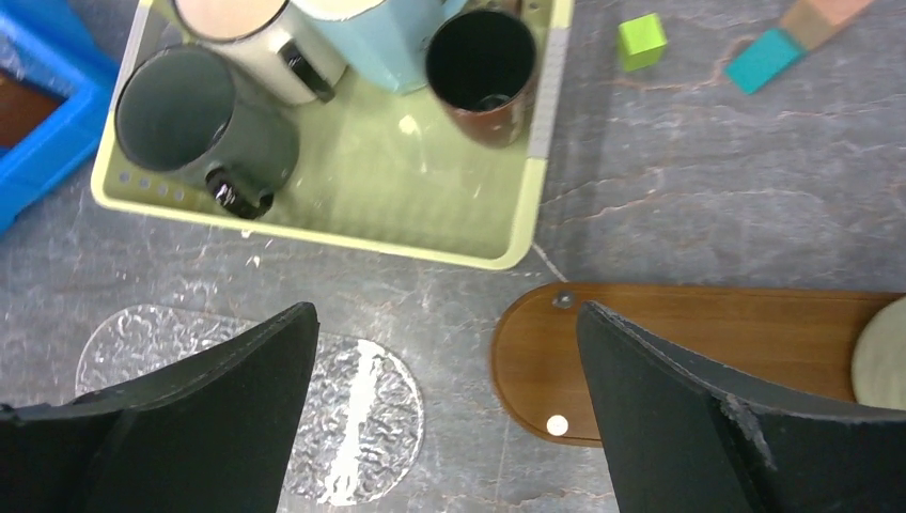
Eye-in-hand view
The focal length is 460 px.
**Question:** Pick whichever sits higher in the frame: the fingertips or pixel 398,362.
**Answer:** The fingertips

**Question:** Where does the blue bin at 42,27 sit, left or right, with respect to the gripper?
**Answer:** Left

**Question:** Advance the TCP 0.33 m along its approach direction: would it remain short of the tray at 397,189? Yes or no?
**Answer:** No

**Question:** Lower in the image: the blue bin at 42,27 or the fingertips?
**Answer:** The fingertips

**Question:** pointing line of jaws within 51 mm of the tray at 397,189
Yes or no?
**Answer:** No

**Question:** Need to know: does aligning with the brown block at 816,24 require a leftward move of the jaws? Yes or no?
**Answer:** No

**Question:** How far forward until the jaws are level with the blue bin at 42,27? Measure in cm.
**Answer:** About 26.3 cm

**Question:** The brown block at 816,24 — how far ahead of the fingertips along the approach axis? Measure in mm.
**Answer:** About 223 mm

